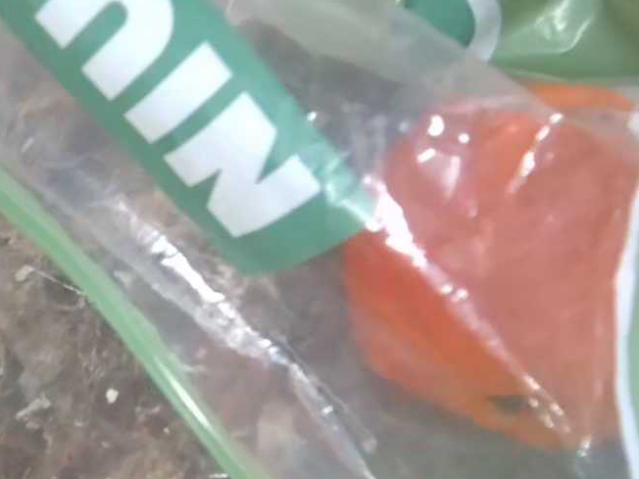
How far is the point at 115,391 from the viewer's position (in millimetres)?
158

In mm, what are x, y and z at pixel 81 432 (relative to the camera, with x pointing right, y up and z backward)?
(-56, -44, -152)

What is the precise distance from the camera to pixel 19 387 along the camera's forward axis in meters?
0.147

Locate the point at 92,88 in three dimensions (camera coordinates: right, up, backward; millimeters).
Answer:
(-33, 21, -92)

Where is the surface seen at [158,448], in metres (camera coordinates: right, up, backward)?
(-0.039, -0.048, -0.160)

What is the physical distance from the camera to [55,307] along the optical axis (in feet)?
0.511

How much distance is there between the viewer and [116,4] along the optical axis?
88mm

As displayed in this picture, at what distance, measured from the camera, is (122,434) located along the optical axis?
0.156m

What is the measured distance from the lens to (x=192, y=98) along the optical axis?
9.4 cm

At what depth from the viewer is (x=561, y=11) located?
7.56 inches

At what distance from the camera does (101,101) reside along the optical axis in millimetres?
94

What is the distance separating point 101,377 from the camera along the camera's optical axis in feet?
0.516

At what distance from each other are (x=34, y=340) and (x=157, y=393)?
33mm
